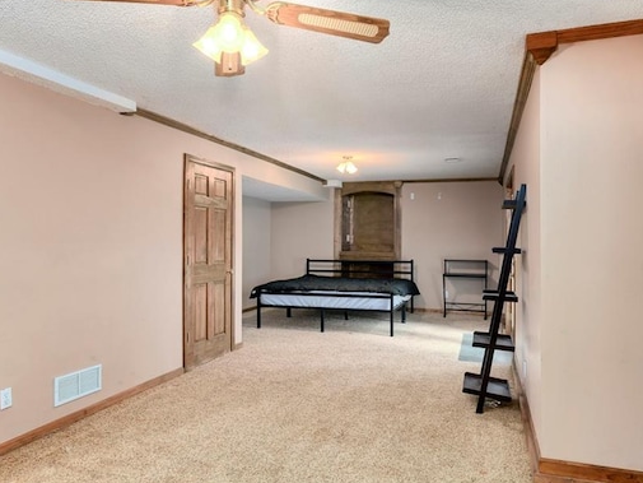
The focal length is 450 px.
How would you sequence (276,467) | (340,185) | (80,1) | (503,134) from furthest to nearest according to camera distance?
1. (340,185)
2. (503,134)
3. (276,467)
4. (80,1)

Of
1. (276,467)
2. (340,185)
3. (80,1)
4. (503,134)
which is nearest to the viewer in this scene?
(80,1)

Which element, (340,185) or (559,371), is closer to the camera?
(559,371)

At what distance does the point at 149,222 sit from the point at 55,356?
1.25 meters

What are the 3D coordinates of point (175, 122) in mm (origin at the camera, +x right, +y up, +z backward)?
(-1264, 1024, -3950)

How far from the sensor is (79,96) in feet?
10.1

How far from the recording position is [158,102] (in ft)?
11.2

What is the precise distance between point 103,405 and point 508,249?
10.2 ft

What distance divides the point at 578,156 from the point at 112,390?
3.43 metres

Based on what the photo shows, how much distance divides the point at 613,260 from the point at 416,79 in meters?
1.56

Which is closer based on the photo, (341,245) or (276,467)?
(276,467)

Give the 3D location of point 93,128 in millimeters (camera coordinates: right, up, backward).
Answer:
(-1608, 800, -3247)

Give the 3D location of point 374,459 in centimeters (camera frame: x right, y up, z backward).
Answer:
(30, -121, -246)

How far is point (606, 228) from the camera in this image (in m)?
2.06

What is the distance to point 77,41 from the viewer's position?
7.85 feet

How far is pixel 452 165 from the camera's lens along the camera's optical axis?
5.92 metres

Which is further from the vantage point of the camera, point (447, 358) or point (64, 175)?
point (447, 358)

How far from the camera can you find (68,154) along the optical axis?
306cm

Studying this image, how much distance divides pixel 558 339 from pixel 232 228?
3.53 metres

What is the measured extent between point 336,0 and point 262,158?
364 cm

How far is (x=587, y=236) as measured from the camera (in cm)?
209

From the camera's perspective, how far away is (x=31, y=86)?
111 inches

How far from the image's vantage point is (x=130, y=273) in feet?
11.7
